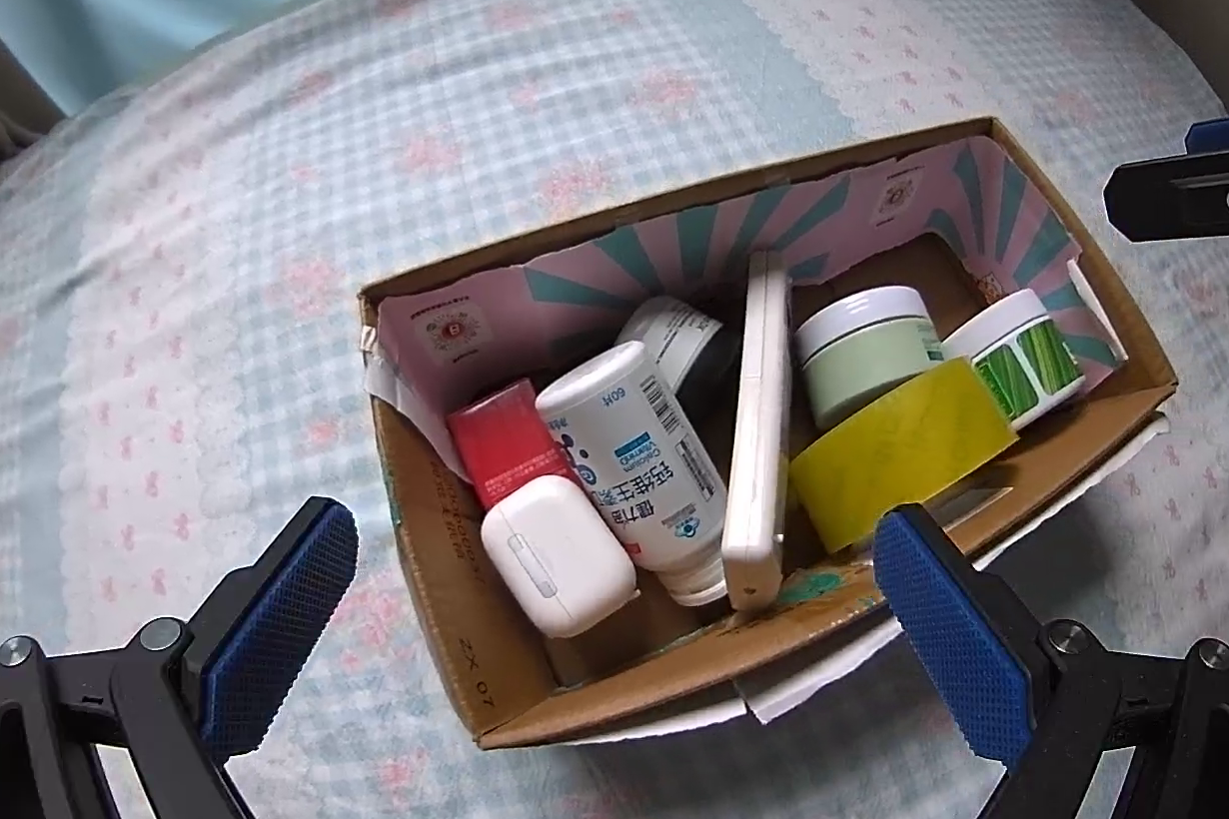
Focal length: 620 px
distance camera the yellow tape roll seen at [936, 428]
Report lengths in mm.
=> 201 millimeters
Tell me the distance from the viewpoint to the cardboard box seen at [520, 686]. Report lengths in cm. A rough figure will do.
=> 19 centimeters
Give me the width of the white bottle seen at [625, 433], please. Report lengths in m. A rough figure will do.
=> 0.05 meters
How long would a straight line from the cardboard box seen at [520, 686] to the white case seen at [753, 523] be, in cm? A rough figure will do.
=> 10 centimeters
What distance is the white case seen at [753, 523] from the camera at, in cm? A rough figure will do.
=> 19 centimeters
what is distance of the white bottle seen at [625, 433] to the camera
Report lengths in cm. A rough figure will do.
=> 22 centimeters
